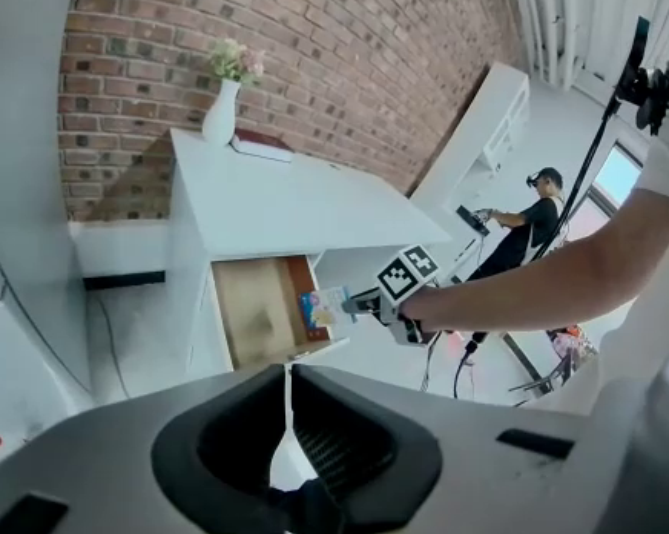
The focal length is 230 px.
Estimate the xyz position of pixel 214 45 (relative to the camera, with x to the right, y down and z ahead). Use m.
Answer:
(-0.362, -0.734, 0.502)

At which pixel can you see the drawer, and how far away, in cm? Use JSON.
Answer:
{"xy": [255, 310], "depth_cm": 62.2}

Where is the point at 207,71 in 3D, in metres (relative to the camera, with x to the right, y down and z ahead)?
(-0.401, -0.669, 0.555)

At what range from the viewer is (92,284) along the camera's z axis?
74.4 centimetres

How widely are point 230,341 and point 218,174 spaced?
1.456 feet

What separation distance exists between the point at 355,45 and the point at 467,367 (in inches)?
103.39

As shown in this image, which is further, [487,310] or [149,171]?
[149,171]

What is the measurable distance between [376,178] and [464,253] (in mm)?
1023

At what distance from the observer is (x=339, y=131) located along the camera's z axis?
1.139 m

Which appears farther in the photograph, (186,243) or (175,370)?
(175,370)

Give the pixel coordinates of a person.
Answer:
(528, 224)

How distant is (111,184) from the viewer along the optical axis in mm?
595

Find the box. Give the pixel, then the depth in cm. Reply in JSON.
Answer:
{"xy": [321, 310], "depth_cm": 54.2}

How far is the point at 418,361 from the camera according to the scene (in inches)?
67.95

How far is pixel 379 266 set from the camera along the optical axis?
3.951 feet

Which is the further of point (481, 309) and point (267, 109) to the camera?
point (267, 109)

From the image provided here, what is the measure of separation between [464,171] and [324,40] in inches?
61.83

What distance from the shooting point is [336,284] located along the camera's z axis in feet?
4.646

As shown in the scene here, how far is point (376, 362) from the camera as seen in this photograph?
147.5 centimetres

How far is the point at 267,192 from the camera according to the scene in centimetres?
58.9
